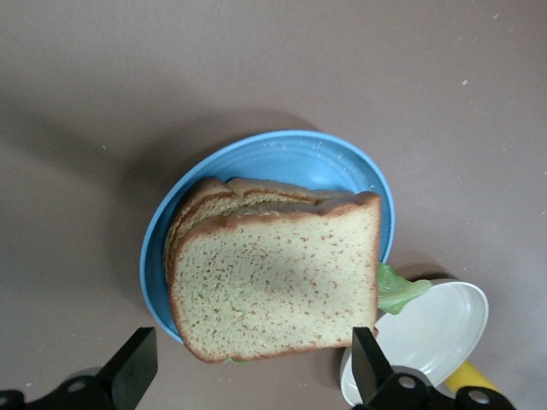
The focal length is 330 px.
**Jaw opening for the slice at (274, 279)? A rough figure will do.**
~12 cm

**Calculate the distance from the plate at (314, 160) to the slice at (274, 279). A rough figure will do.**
~9 cm

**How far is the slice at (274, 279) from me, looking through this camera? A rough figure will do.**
~20 cm

